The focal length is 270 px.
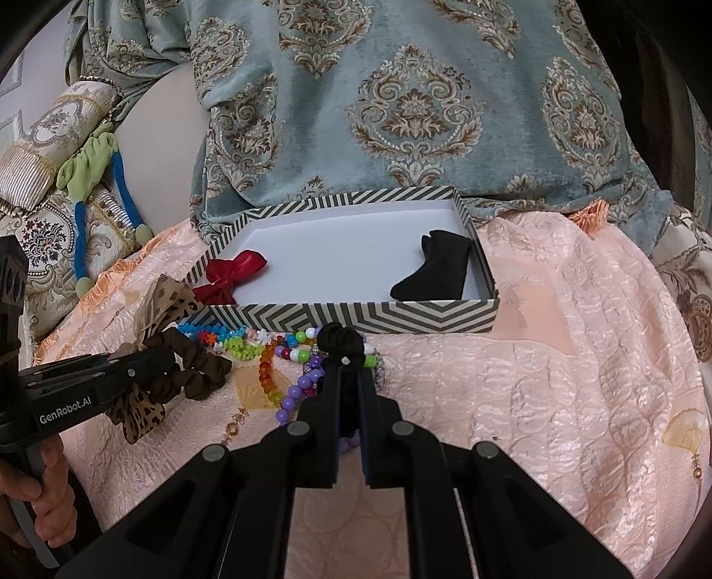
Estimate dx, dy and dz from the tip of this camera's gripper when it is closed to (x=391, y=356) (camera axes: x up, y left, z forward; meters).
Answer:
(-0.003, -0.034, 0.069)

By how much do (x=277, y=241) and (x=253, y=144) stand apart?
241 mm

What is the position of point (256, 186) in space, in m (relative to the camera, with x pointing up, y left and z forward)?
(0.222, 0.166, 0.463)

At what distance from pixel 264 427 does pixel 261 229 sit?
345mm

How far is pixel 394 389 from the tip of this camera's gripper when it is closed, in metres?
0.062

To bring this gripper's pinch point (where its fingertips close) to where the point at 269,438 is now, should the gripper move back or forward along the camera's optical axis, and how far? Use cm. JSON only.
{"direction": "back", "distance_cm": 5.7}

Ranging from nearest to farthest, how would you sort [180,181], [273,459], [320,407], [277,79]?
1. [273,459]
2. [320,407]
3. [277,79]
4. [180,181]

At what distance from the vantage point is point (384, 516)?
0.109m

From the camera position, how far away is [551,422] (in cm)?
12.5

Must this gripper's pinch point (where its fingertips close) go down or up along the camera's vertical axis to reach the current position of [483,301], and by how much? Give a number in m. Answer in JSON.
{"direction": "up", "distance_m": 0.038}

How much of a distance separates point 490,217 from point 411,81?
255 mm

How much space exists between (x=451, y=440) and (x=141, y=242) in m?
0.967

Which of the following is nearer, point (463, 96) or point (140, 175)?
point (463, 96)

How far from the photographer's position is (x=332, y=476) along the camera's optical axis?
2.53 inches

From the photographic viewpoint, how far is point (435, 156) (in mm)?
351

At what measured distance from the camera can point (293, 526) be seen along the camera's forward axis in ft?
0.362

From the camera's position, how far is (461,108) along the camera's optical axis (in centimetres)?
30.2

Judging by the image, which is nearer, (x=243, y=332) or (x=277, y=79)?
(x=243, y=332)

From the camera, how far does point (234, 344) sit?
22.3 centimetres

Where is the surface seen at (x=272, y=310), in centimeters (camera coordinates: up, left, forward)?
(-0.5, 6.0, 22.3)

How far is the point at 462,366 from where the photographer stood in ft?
0.580

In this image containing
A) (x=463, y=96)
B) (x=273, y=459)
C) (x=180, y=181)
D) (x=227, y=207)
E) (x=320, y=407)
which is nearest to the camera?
(x=273, y=459)

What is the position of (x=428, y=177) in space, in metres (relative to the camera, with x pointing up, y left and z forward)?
(0.188, -0.126, 0.360)

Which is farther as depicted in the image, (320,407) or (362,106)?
(362,106)

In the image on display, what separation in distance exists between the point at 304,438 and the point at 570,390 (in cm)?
18.4

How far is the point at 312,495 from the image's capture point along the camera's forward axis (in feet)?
0.412
